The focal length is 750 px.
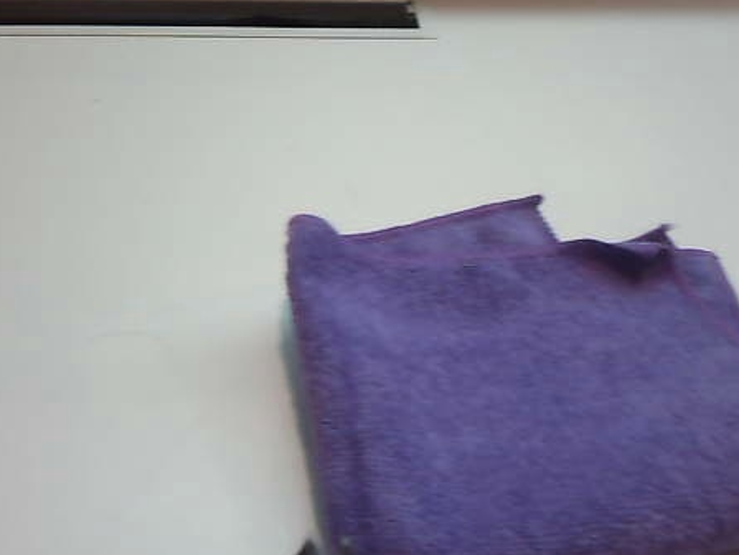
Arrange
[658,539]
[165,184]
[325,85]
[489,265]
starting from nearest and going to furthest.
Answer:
[658,539] → [489,265] → [165,184] → [325,85]

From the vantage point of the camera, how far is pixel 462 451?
8.69 inches

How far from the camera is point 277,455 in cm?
24.2

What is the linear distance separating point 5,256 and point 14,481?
12.0 centimetres

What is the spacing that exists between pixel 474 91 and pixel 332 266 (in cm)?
22.9

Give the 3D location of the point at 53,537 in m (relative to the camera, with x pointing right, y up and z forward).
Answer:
(-0.090, -0.074, 0.220)

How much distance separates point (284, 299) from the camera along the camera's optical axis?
30.2 centimetres

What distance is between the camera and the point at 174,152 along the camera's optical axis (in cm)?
38.9

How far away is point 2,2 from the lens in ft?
1.799

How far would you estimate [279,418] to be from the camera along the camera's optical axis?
0.254 metres

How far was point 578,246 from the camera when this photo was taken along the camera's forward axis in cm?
29.8

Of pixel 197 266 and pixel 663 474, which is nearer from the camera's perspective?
pixel 663 474

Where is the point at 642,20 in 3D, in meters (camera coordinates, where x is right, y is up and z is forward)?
(0.199, 0.187, 0.541)

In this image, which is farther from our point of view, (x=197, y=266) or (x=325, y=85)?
(x=325, y=85)

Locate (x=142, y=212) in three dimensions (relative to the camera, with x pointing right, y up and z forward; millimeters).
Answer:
(-104, 30, 347)

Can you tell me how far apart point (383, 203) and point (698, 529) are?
202 millimetres

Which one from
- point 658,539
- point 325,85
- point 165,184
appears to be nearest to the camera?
point 658,539

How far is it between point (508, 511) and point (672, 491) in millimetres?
46

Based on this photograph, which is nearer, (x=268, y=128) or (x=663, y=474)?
(x=663, y=474)

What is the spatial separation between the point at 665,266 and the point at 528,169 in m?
0.107

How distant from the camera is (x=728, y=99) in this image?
0.442 metres

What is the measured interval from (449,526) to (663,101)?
1.092ft

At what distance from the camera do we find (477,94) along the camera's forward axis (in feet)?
1.460
